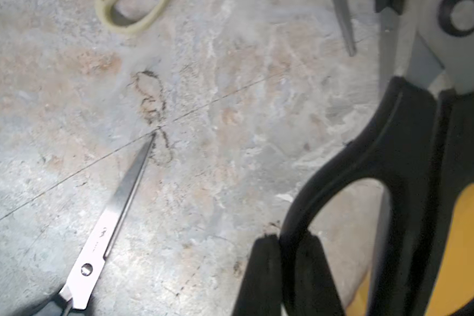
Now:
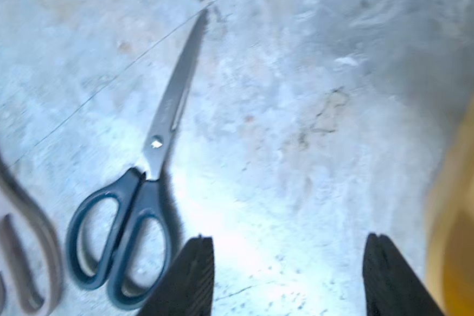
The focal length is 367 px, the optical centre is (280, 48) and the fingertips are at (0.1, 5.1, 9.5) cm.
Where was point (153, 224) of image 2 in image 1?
out of view
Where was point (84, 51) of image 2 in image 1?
[4, 161]
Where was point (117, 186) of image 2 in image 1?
out of view
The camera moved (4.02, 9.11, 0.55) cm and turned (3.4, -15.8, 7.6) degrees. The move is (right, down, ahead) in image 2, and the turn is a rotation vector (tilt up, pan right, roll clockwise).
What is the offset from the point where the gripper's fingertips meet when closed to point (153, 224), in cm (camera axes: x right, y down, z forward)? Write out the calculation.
In image 1: out of view, so can't triangulate
Depth ≈ 22.3 cm
Right of the camera ≈ -7.8 cm
Down from the camera ≈ 10.1 cm
From the fingertips = (right, down, depth) − fingertips = (-7.8, 10.1, 22.3) − (0.1, 5.1, 9.5) = (-7.9, 5.0, 12.8) cm
If I closed now, would that point be between the fingertips? no
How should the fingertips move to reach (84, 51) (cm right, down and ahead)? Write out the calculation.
In image 1: (4, 161)
Lens distortion: small
Corrected for the turn = (4, 161) rotated by (-3.4, 15.8, -7.6) degrees = (150, 193)
Disparity in y = 193 − 51 = 142 px
Pixels from centre = 193 − 48 = 145 px
Depth = (focal length × move down − pixels from centre × move ahead) / disparity = (367 × 9.11 − 145 × 0.55) / 142 = (3343.37 − 79.75) / 142 = 3263.62 / 142 = 23.0 cm
Right of the camera = (x − centre x) × depth / focal length = (84 − 280) × 23.0 / 367 = -12.3 cm
Down from the camera = (y − centre y) × depth / focal length = (51 − 48) × 23.0 / 367 = 0.2 cm
From the fingertips = (right, down, depth) − fingertips = (-12.3, 0.2, 23.0) − (0.1, 5.1, 9.5) = (-12.4, -4.9, 13.5) cm
If I closed now, would that point be between the fingertips? no
